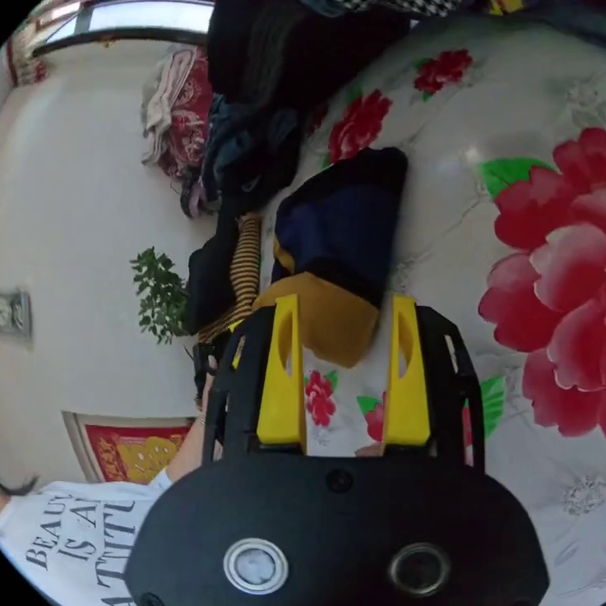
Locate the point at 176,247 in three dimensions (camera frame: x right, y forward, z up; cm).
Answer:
(-70.4, 115.9, 30.1)

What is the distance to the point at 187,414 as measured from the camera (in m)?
1.279

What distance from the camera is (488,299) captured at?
12.1cm

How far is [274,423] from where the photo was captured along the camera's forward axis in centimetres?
6.5

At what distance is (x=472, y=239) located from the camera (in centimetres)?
13.3

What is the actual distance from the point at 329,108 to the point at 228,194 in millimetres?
374

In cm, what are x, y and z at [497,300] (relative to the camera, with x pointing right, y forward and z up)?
(12.5, 11.5, 0.1)

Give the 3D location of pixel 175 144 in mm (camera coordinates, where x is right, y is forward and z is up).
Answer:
(-611, 836, 718)

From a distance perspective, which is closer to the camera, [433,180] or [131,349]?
[433,180]

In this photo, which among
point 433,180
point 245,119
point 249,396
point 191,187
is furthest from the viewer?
point 191,187

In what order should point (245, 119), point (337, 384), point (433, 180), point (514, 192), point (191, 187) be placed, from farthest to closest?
point (191, 187), point (245, 119), point (337, 384), point (433, 180), point (514, 192)

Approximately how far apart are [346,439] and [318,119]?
1.861ft

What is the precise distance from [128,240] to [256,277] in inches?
38.22

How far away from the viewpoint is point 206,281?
21.33 inches

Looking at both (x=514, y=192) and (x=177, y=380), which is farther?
(x=177, y=380)

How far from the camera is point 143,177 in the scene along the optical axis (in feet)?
3.341

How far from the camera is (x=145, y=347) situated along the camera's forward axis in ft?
3.647

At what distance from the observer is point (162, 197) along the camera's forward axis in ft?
3.589

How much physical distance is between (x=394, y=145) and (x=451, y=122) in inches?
3.02

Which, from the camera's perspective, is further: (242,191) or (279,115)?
(242,191)

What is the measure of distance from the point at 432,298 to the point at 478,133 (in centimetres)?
14.6

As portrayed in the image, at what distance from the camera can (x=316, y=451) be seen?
288 mm

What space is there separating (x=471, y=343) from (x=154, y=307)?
1.058 meters
